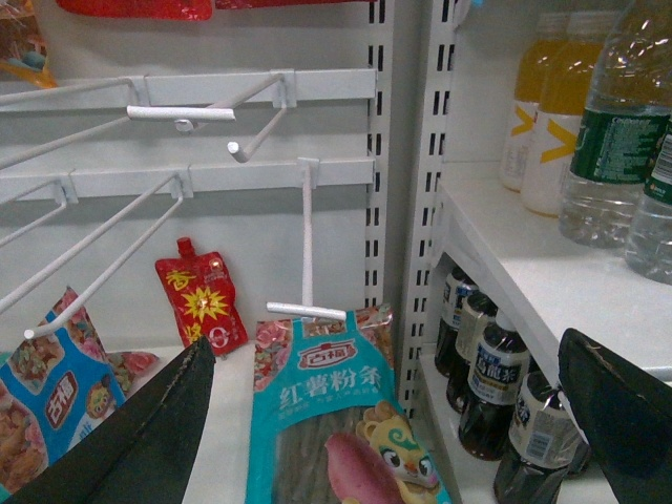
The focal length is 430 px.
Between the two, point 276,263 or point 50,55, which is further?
point 276,263

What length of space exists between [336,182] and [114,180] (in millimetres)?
245

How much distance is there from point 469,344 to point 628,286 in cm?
20.9

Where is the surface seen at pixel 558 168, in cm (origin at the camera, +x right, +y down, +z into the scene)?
(20.0, -8.9, 39.9)

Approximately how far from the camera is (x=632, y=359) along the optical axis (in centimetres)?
25.8

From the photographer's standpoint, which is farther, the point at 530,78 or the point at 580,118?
the point at 530,78

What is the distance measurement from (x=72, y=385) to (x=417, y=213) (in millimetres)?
421

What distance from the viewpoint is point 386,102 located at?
1.624ft

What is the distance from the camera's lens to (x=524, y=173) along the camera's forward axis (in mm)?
467

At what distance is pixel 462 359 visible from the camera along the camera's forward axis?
1.797 feet

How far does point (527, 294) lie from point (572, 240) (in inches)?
4.39

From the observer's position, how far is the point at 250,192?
0.514 metres

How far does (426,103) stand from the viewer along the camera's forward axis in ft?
1.621

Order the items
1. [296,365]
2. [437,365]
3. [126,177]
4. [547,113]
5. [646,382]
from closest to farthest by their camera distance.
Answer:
[646,382], [547,113], [126,177], [296,365], [437,365]

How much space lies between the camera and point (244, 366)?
580 millimetres

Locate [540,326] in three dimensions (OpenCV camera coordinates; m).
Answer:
(0.133, 0.044, 0.290)

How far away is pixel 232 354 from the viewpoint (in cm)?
60.1

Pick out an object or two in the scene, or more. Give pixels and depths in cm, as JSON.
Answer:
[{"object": "glossy teal bag", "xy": [337, 420], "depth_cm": 44.3}, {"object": "red spouted pouch", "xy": [200, 303], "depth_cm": 56.7}]
